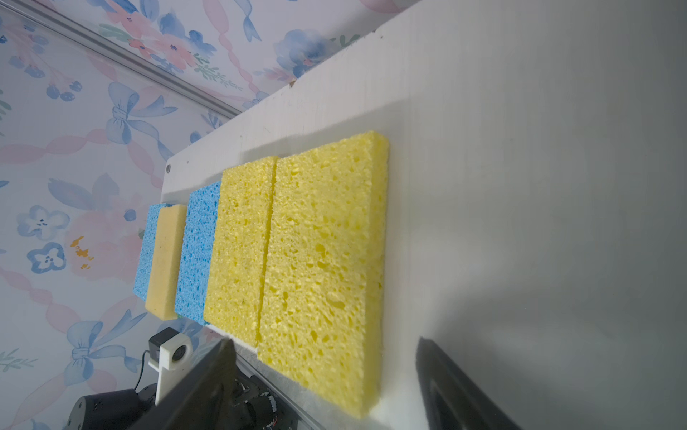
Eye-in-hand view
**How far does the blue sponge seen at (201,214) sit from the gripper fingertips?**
7.8 inches

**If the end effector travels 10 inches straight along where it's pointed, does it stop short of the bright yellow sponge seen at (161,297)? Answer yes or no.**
no

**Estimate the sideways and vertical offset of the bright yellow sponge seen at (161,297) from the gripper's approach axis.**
7.2 inches left, 4.0 inches down

